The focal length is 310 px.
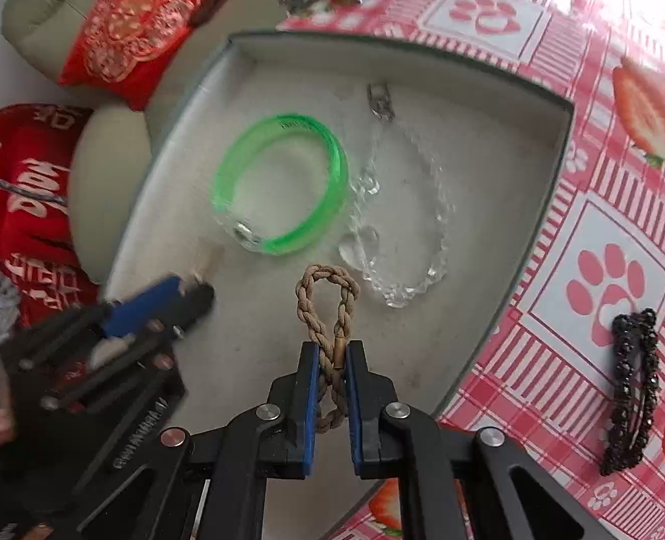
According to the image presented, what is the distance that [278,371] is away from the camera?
0.149m

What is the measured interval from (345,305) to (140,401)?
0.086 metres

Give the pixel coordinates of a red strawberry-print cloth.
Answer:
(640, 182)

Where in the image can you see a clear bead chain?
[403, 212]

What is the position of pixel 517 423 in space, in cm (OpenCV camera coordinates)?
(8.2, 6.8, 10.7)

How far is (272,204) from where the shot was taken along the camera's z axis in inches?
6.31

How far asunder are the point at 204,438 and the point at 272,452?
2.0 centimetres

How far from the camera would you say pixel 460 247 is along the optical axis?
12.1 centimetres

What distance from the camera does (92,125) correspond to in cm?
47.0

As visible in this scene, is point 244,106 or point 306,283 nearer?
point 306,283

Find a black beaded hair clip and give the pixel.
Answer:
(633,389)

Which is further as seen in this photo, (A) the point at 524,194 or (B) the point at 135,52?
(B) the point at 135,52

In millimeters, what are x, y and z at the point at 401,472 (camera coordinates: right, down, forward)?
(17, 49, 62)

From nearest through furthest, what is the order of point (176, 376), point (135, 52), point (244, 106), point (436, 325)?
1. point (176, 376)
2. point (436, 325)
3. point (244, 106)
4. point (135, 52)

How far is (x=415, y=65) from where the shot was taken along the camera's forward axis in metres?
0.120

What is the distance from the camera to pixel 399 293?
0.425 ft

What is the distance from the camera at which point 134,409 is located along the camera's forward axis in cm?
8.1

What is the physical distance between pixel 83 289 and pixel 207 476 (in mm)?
784

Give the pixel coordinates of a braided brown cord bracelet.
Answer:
[328, 303]

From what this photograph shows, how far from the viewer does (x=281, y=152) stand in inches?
6.37

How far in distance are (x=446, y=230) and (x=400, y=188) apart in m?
0.028
